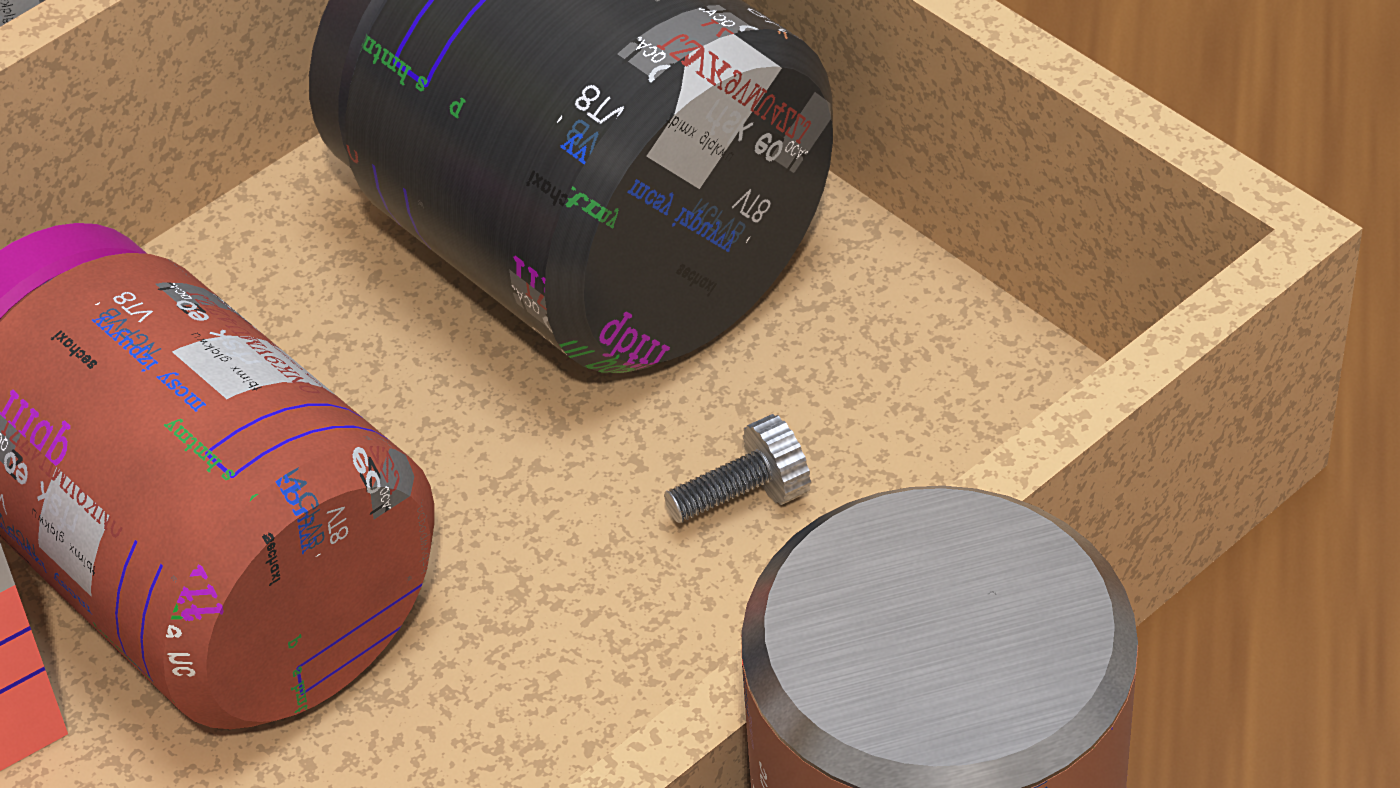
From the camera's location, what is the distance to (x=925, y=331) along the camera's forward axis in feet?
2.349

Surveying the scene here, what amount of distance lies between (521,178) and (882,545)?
0.170 meters

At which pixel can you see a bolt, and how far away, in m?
(758,467), 0.675 m

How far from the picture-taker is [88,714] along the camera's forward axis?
0.655 m

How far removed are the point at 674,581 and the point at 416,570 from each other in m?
0.060

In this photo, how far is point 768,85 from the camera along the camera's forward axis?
671 millimetres

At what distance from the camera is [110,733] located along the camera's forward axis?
65.1 cm

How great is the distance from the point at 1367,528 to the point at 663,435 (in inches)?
6.22

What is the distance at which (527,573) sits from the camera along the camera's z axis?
67.4 cm

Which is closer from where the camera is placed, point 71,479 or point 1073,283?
point 71,479

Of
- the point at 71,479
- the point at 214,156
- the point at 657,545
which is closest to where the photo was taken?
the point at 71,479

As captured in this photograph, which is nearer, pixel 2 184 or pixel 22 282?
pixel 22 282

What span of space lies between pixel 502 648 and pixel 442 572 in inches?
1.01

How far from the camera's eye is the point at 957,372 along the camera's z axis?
70.7cm

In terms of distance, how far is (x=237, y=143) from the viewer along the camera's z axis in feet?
2.471

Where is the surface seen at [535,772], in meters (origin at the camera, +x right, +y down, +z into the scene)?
(-0.034, 0.079, 0.639)

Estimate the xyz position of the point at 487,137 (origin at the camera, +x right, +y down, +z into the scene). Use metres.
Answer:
(-0.046, -0.055, 0.665)

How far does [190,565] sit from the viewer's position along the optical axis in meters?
0.602
